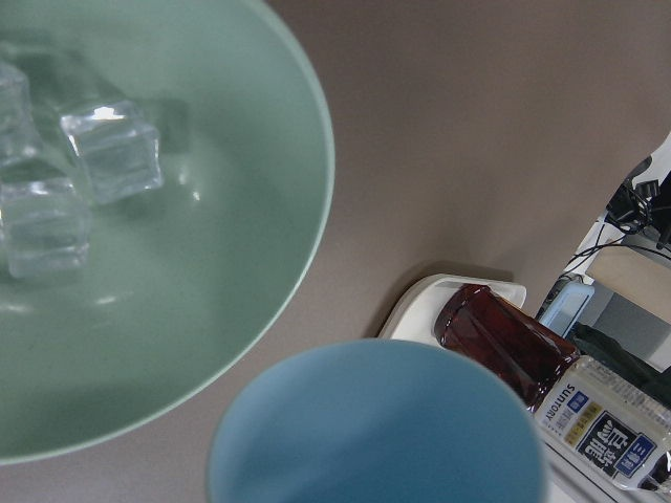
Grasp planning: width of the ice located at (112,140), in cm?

About 2.7 centimeters, judging by the image.

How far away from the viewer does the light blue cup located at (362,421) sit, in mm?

167 millimeters.

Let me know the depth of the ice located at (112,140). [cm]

I'd estimate 16.1 centimeters.

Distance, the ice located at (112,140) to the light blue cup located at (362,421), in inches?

approx 5.0 inches

